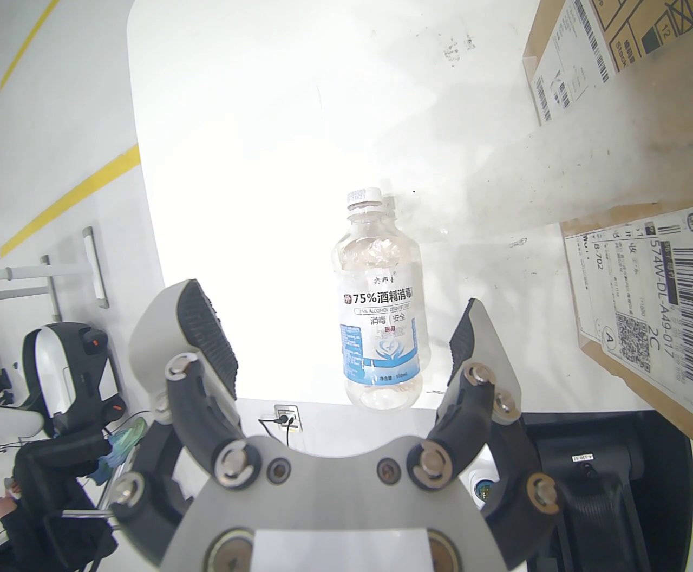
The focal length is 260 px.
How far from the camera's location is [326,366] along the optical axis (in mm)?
284

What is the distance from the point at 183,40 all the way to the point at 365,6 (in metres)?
0.24

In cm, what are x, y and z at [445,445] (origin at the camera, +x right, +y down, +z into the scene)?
(2.8, 4.1, 6.6)

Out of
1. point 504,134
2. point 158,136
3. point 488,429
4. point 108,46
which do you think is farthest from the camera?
point 108,46

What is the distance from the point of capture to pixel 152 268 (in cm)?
123.3

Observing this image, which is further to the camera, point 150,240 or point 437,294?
point 150,240

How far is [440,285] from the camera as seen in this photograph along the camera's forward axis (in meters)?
0.23

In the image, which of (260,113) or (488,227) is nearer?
(488,227)

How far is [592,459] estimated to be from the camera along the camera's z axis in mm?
492

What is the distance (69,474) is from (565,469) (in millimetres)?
1973

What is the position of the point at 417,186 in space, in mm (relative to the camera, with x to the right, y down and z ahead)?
(70, -90, 225)

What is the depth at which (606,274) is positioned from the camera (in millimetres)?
141

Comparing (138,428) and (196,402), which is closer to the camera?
(196,402)

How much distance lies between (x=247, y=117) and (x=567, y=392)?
1.339ft

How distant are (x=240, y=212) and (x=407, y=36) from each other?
233 mm

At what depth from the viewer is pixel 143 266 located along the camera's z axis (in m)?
1.25

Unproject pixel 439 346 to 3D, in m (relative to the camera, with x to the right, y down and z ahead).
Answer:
(0.095, 0.054, 0.239)

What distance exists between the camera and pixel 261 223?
289 mm

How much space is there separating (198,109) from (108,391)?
5.824ft

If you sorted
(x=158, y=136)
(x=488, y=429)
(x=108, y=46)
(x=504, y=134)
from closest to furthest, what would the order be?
(x=488, y=429) < (x=504, y=134) < (x=158, y=136) < (x=108, y=46)

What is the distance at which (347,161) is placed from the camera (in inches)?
9.63

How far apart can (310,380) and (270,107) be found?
30.0cm

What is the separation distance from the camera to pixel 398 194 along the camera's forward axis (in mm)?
232
